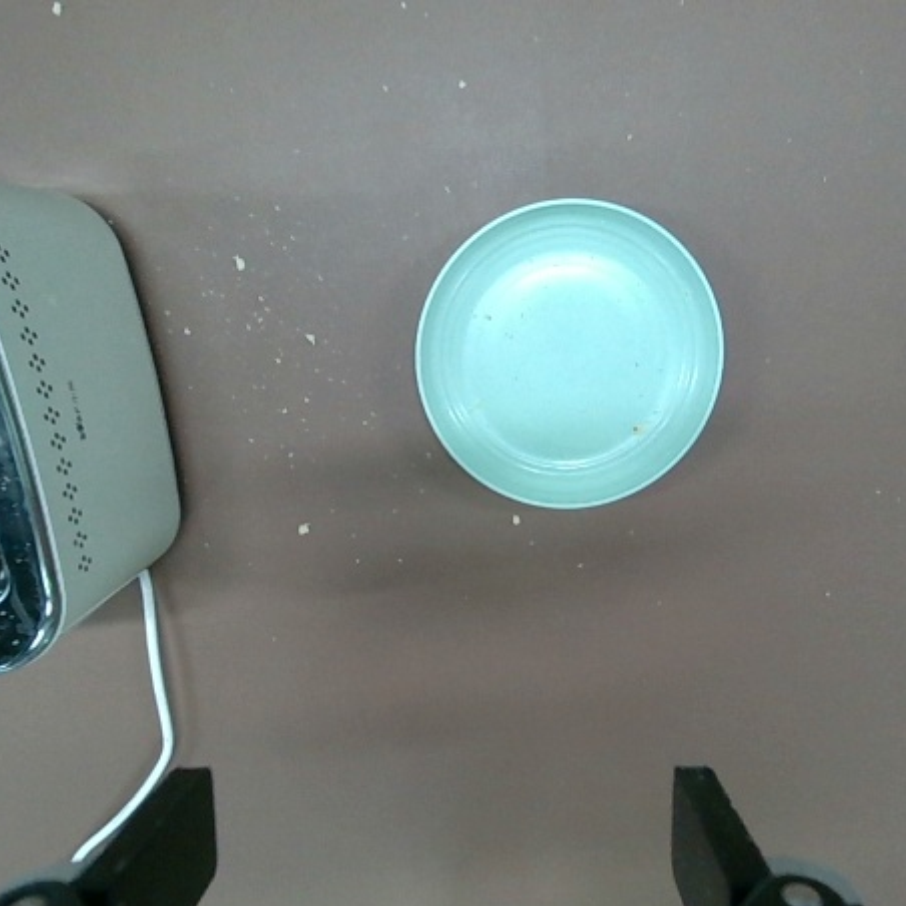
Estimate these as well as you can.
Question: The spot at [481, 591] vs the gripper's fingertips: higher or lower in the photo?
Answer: The spot at [481, 591] is higher in the photo.

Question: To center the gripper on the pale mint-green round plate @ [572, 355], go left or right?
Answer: It's right for the pale mint-green round plate.

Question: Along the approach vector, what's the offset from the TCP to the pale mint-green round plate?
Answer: 367 mm ahead.

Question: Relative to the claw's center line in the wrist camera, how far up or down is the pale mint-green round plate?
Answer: You need 120 mm up.

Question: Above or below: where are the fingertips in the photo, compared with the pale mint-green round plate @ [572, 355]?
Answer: In the photo, the fingertips are below the pale mint-green round plate @ [572, 355].

